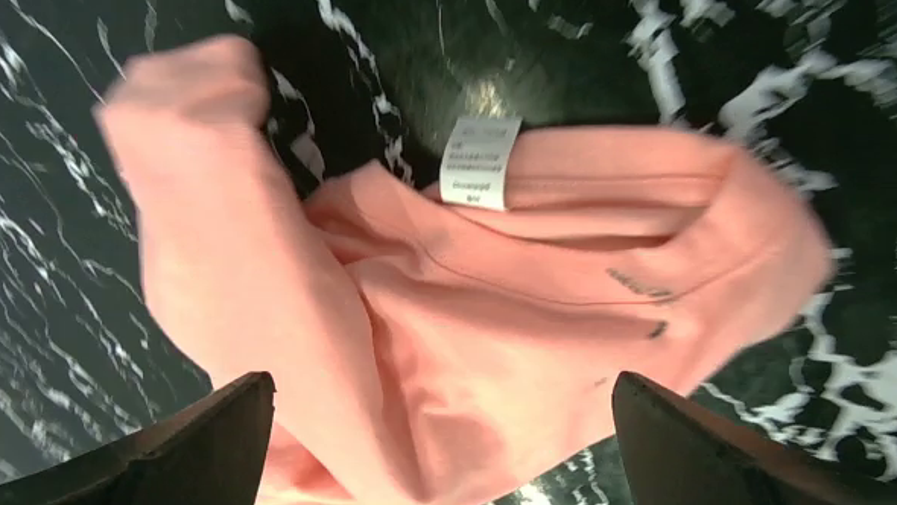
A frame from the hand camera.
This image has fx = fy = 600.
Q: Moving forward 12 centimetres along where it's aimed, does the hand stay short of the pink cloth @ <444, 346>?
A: no
